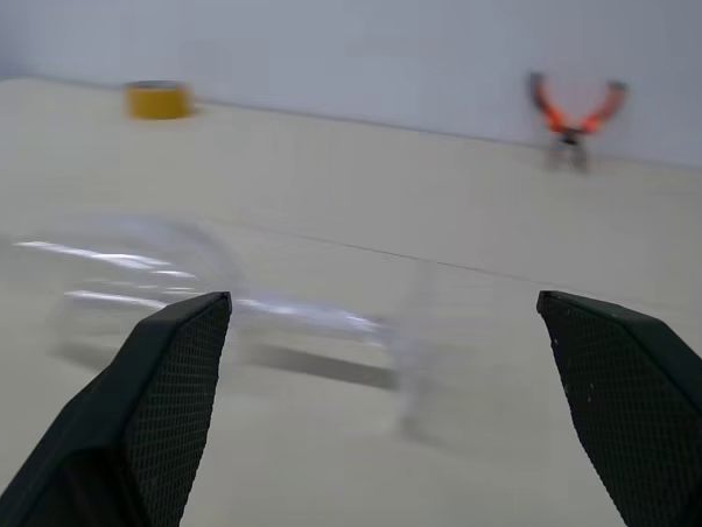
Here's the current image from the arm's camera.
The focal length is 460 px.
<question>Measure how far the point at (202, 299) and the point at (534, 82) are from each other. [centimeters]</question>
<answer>68 cm</answer>
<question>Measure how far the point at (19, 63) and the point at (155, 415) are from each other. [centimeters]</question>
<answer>106 cm</answer>
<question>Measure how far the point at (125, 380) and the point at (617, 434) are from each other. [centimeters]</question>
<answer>8 cm</answer>
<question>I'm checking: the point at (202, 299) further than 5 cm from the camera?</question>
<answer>yes</answer>
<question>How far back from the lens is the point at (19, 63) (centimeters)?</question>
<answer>It's roughly 84 cm from the lens.</answer>
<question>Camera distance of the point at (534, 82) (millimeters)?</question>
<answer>It's about 648 mm away.</answer>
